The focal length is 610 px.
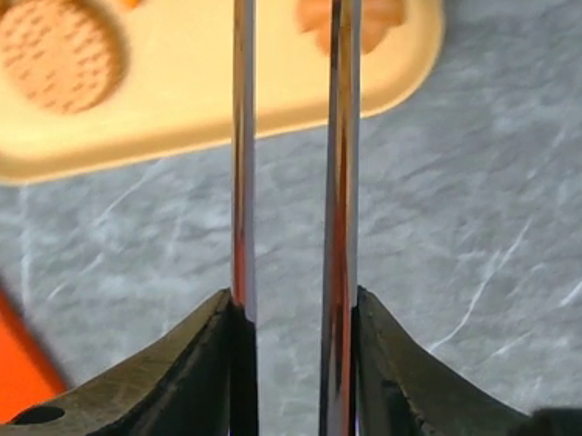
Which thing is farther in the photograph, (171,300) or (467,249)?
(171,300)

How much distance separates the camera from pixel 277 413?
0.364 meters

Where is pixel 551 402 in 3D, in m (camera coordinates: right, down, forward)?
(0.151, 0.107, 0.343)

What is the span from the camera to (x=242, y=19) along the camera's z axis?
0.240 meters

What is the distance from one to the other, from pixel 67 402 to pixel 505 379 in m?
0.303

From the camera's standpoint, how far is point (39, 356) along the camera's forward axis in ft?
1.137

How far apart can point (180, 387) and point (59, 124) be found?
0.699 ft

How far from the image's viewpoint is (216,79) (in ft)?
0.847

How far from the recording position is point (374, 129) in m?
0.267

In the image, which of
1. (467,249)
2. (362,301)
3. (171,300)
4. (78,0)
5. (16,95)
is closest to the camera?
(362,301)

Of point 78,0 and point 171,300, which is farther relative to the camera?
point 171,300

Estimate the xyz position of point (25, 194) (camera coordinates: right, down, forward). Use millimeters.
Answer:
(-127, -11, 297)

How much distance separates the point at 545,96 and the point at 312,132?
0.329ft

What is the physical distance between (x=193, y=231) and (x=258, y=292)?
0.047 meters

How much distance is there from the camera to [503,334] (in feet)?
1.052

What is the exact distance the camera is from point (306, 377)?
34.6 cm

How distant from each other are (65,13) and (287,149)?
0.343 ft

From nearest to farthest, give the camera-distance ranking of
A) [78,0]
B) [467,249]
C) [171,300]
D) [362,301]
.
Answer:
[362,301] → [78,0] → [467,249] → [171,300]

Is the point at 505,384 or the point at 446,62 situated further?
the point at 505,384

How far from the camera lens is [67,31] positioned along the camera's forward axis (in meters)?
0.241

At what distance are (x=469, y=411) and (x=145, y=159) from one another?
0.712 feet

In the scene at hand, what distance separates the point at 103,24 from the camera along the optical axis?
0.244m

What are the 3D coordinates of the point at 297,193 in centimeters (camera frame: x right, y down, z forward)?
(0.3, -1.2, 28.6)
